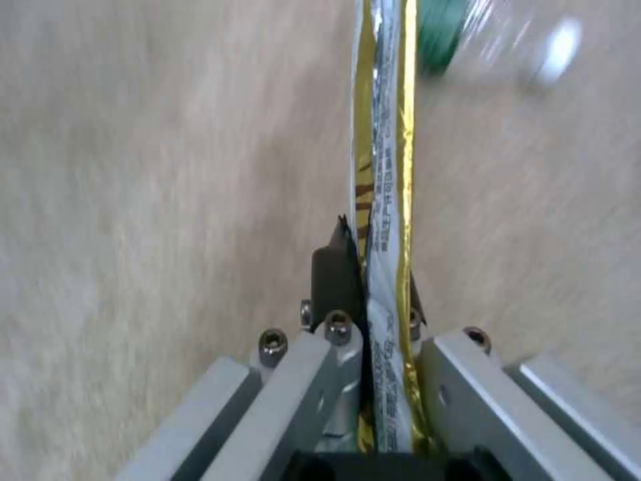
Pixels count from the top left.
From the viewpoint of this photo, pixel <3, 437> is 25 cm away.
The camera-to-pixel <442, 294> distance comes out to 25 cm.
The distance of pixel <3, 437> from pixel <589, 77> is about 54 cm.
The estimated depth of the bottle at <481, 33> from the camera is 28 cm.
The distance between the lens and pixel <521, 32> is 29 cm.
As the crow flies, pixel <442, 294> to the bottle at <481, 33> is 17 cm.
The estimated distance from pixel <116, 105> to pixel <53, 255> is 12 cm.
